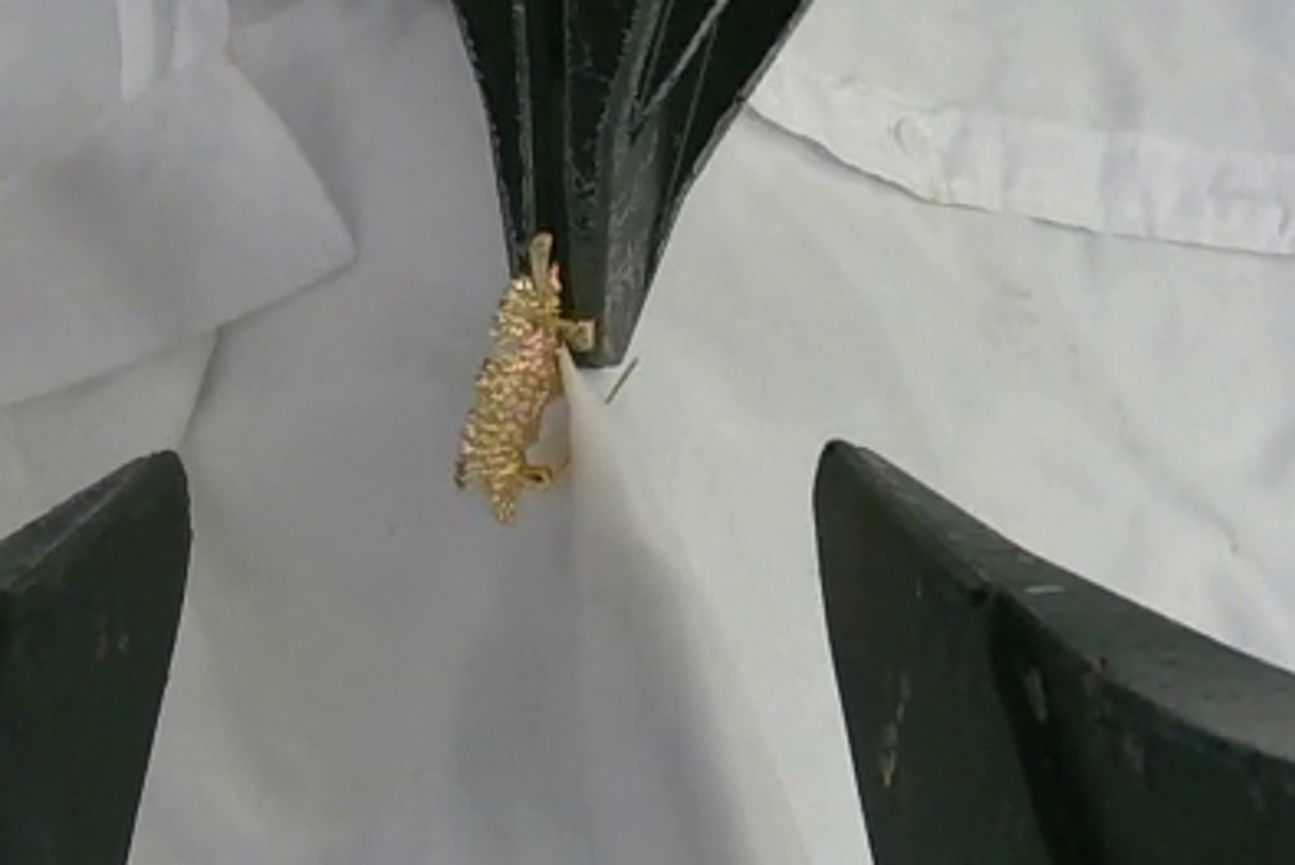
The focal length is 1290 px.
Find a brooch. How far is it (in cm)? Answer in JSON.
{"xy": [517, 393], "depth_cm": 17.8}
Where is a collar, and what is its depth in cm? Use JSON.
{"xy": [60, 254], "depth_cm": 26.5}
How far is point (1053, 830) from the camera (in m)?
0.086
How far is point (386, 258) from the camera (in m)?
0.296
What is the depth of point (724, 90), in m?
0.197
